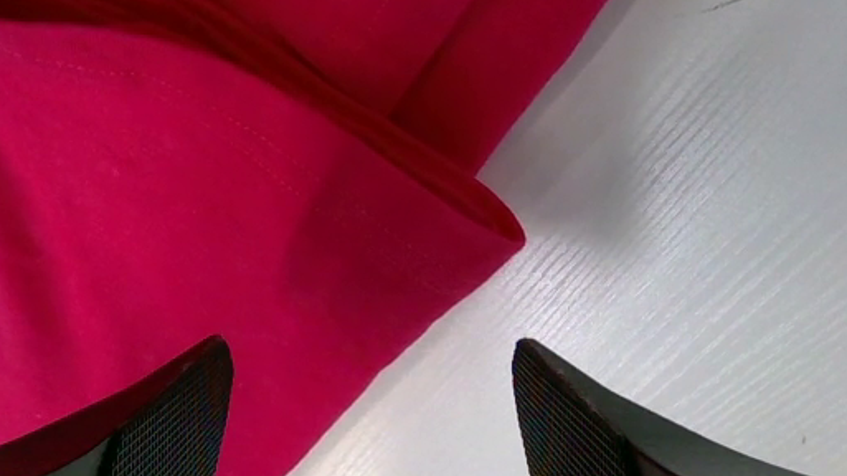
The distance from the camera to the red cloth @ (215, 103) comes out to 148 millimetres.
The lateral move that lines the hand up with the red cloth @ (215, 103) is 35 millimetres to the left.
